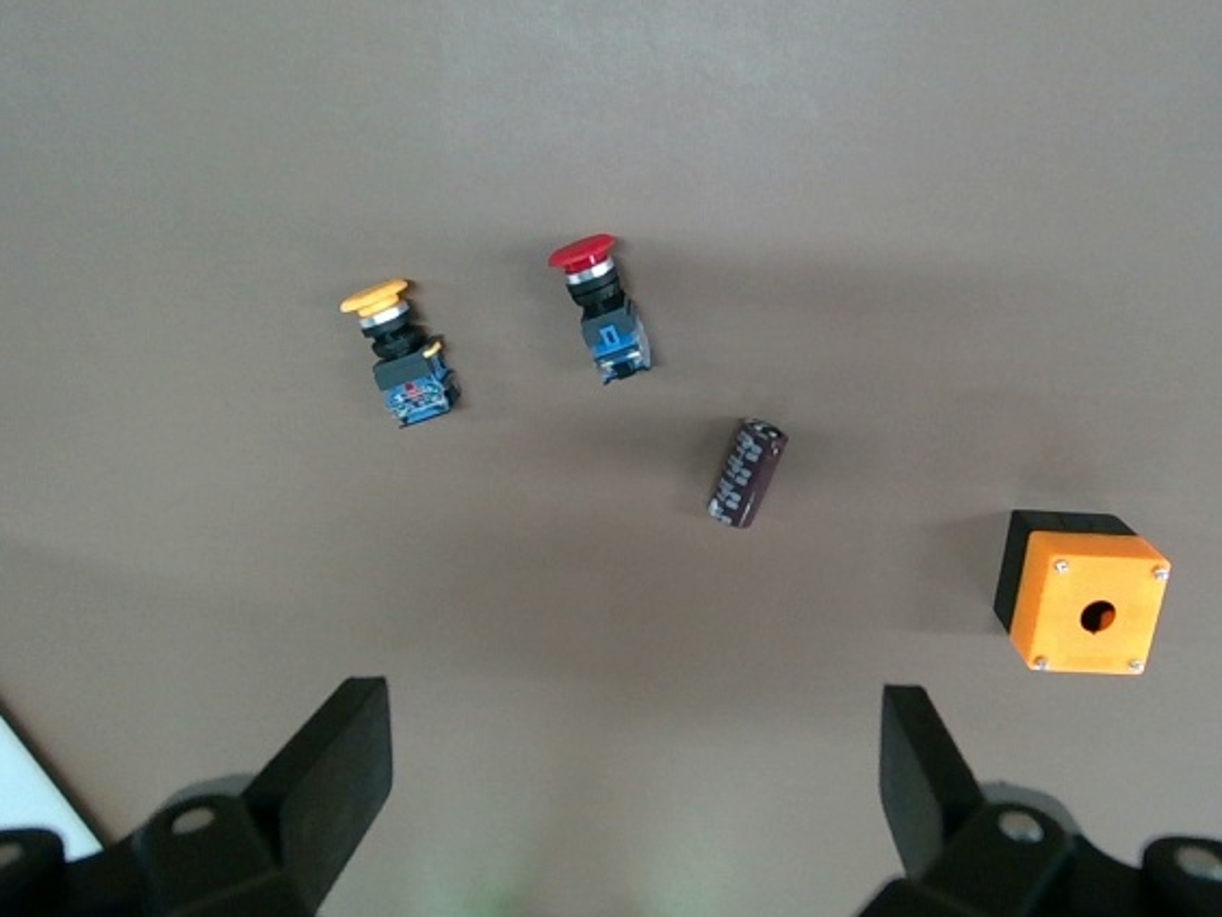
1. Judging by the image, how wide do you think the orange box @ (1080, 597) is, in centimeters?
9.5 centimeters.
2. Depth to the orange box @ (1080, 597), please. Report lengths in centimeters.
48.7 centimeters.
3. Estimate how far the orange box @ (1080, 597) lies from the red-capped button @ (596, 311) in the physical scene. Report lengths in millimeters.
325 millimeters.
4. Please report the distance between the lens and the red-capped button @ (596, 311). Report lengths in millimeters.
470 millimeters.
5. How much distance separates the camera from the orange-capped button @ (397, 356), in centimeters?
47.9 centimeters.
